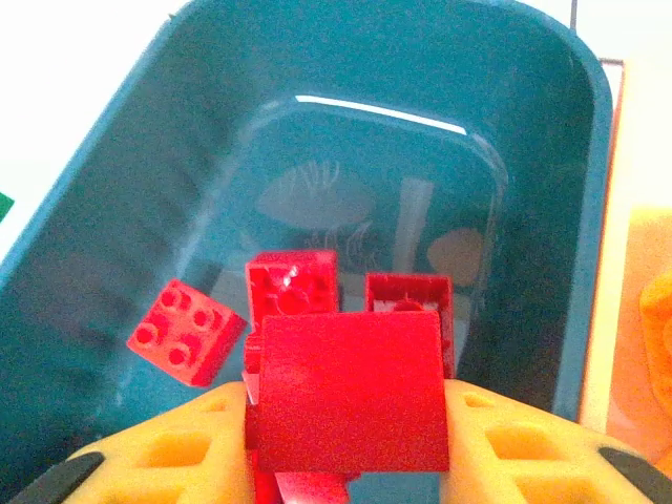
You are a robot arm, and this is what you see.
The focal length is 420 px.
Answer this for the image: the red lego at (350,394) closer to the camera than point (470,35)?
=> yes
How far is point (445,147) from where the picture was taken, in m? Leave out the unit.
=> 0.200
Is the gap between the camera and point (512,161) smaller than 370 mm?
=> yes
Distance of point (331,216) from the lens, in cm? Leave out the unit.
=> 19.4
